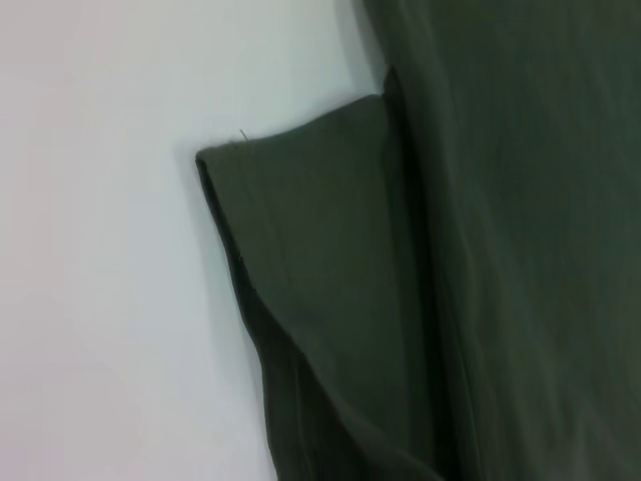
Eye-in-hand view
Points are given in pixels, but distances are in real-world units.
If I drew a straight line from the spot at (x=489, y=308) to the spot at (x=185, y=225), how long would it be? Use a full sentence.

distance from the spot at (x=489, y=308) to the spot at (x=185, y=225) is roughly 11.2 centimetres

I'd like to know which is nearer the camera: the spot at (x=509, y=142) or the spot at (x=297, y=205). Use a full sentence.

Measured from the camera, the closer of the spot at (x=509, y=142) and the spot at (x=297, y=205) is the spot at (x=297, y=205).

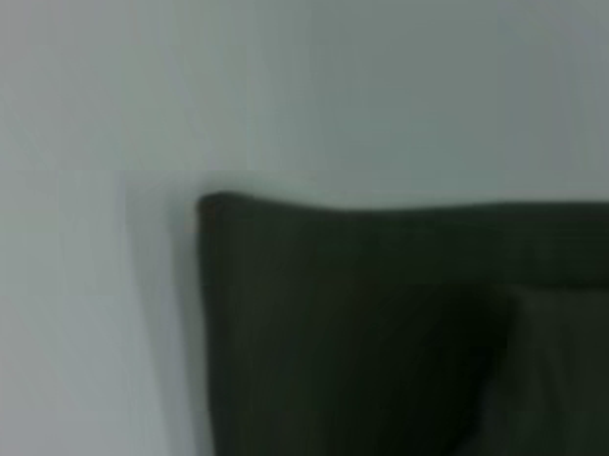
If I drew a straight line from the spot at (x=228, y=314) to the spot at (x=568, y=316), how long would it be? Use a full sentence.

distance from the spot at (x=228, y=314) to the spot at (x=568, y=316) is roughly 8.2 centimetres

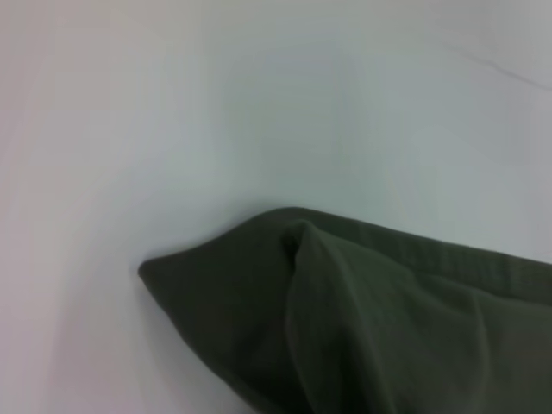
If I drew a straight line from the spot at (x=318, y=69) to the spot at (x=544, y=207), how long would it be? Use a full sentence.

distance from the spot at (x=318, y=69) to the spot at (x=544, y=207) is roughly 21.7 centimetres

